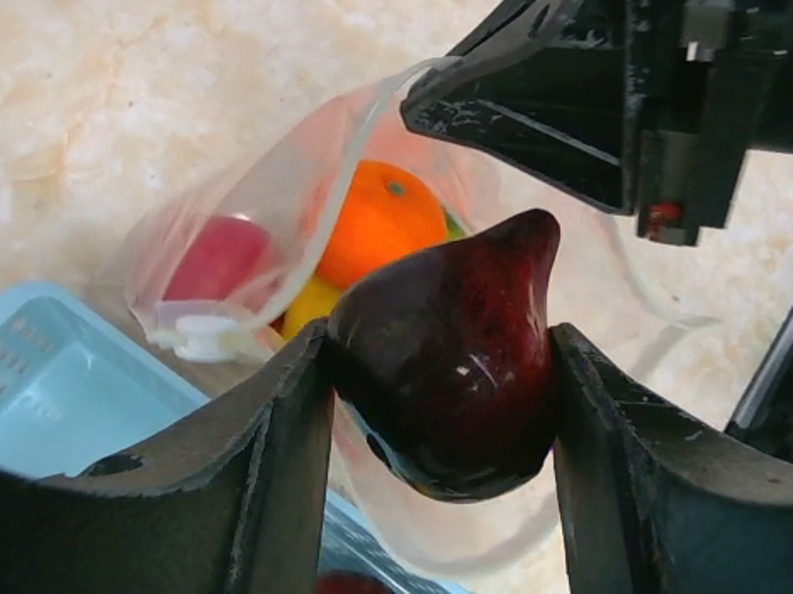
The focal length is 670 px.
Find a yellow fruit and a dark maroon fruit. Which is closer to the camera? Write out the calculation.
Yellow fruit: pixel (318, 297), depth ≈ 34.8 cm
Dark maroon fruit: pixel (438, 340), depth ≈ 11.4 cm
Compare the depths: 11.4 < 34.8
Answer: dark maroon fruit
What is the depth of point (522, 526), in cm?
41.9
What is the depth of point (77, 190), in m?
0.403
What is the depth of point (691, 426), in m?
0.089
